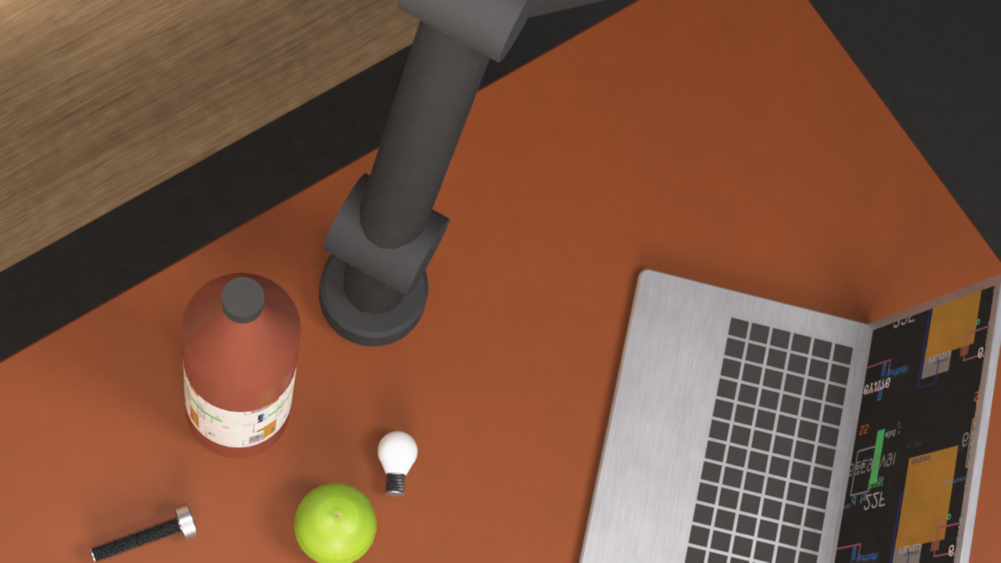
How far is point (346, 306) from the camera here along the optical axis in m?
1.811

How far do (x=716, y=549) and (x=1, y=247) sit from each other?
1.151 meters

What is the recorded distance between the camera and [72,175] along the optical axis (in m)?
2.534

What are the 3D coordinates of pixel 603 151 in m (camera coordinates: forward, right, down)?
(1.924, 0.093, -0.117)

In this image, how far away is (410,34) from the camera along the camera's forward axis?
9.211ft

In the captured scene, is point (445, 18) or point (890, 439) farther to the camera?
point (890, 439)

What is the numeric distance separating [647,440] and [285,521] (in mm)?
316

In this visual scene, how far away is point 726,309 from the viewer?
187.9 centimetres

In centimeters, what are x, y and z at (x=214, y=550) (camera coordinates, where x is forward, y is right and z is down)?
(176.8, -23.6, 22.3)

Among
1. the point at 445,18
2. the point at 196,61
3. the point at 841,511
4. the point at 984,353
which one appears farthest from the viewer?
the point at 196,61

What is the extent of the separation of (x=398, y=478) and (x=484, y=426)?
0.312 feet

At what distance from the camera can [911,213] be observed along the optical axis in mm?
1944

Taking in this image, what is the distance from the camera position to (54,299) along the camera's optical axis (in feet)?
8.772

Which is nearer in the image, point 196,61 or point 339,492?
point 339,492

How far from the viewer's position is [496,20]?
1376mm

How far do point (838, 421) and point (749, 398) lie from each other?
0.263 ft

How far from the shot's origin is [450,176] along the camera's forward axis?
1.897 m
